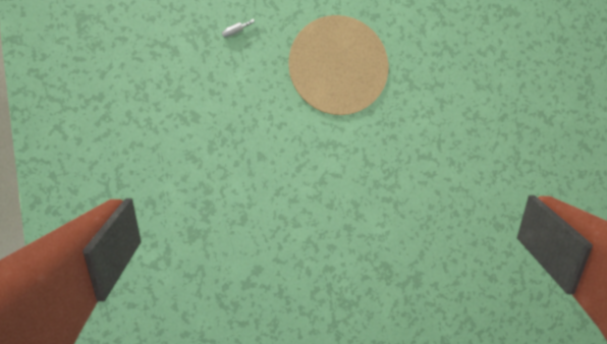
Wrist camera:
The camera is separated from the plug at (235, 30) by 36 centimetres.
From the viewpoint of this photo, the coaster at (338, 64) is 37 centimetres away.
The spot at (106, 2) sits 35 centimetres from the camera.
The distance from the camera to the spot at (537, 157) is 40 centimetres.
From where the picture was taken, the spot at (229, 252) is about 36 centimetres away.
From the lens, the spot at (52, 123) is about 35 centimetres away.
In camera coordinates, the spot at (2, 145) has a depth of 63 centimetres.
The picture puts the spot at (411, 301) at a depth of 38 centimetres.
